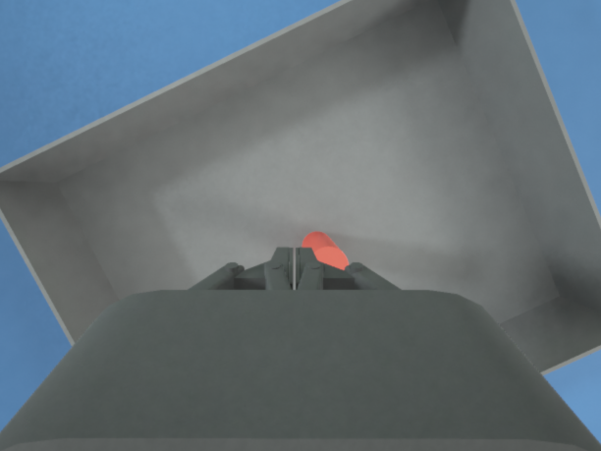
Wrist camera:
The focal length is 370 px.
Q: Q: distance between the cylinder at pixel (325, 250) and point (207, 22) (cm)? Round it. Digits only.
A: 18
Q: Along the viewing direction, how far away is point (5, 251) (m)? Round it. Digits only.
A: 0.26
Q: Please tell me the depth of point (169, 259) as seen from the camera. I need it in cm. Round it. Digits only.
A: 26
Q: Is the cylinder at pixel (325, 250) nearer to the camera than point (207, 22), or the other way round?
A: cylinder at pixel (325, 250)
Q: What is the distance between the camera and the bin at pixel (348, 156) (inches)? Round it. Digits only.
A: 10
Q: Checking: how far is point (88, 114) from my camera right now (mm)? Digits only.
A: 253
